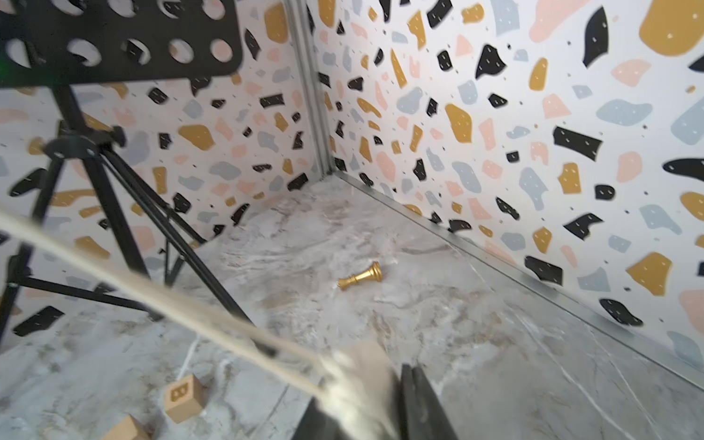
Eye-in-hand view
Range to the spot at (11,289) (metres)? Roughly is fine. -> 0.40 m
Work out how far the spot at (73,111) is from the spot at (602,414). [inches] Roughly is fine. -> 25 in
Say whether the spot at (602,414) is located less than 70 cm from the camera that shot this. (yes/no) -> yes
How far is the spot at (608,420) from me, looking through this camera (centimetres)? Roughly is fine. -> 31 cm
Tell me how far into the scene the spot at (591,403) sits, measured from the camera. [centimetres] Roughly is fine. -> 32 cm
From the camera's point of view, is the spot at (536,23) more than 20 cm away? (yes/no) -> yes
